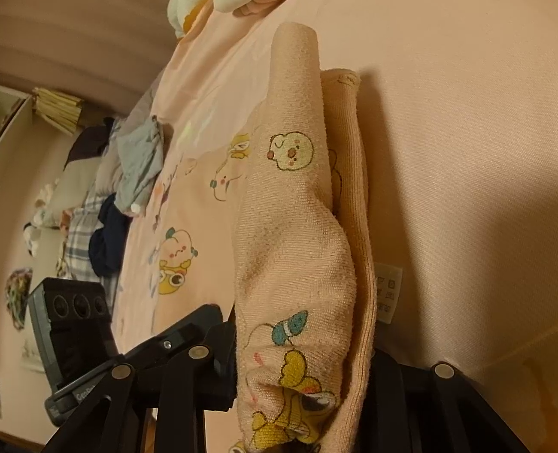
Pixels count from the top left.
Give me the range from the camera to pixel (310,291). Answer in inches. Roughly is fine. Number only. 3
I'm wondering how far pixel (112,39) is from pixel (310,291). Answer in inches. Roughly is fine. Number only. 66
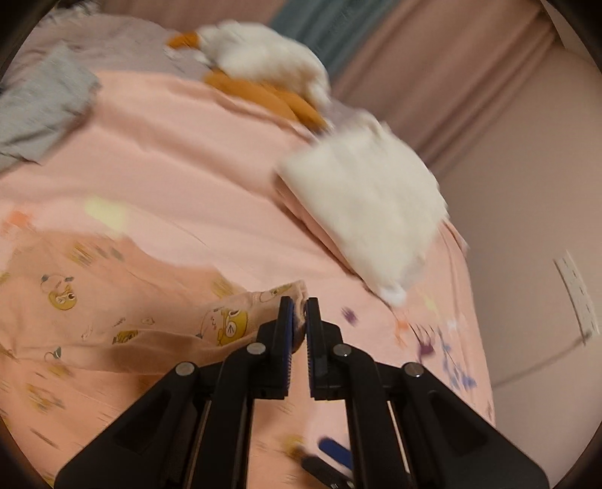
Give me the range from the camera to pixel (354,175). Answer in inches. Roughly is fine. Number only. 13
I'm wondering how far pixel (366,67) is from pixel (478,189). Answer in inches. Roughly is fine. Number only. 34
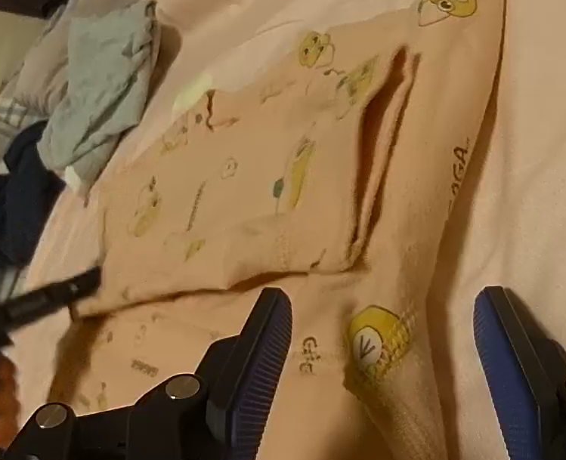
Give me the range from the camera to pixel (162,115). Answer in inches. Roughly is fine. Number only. 17
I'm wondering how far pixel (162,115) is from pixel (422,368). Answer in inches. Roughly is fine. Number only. 15
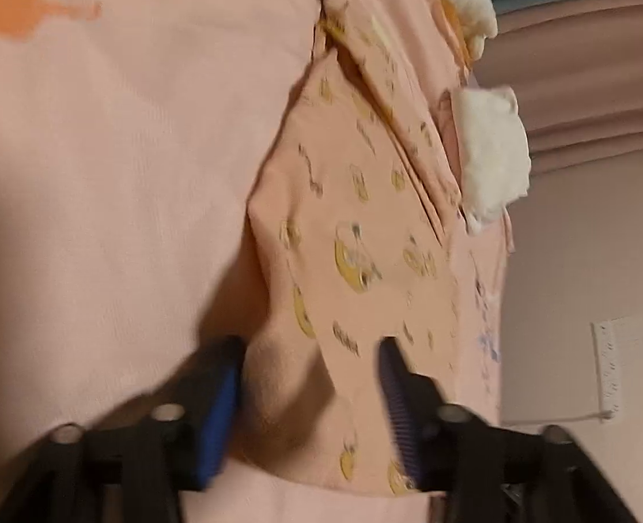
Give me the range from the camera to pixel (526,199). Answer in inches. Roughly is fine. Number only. 62
